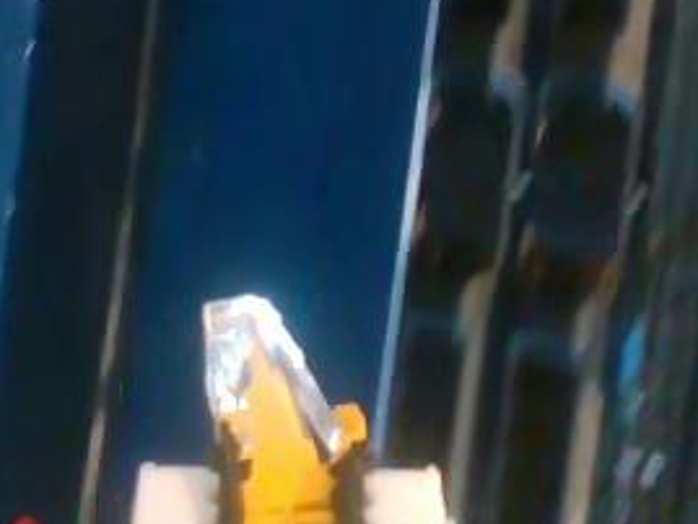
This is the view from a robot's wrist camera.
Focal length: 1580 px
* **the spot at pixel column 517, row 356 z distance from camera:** 341 mm
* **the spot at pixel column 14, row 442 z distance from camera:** 438 mm
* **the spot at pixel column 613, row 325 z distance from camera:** 331 mm
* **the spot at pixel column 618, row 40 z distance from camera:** 328 mm
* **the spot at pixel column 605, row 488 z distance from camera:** 334 mm
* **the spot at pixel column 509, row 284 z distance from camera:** 342 mm
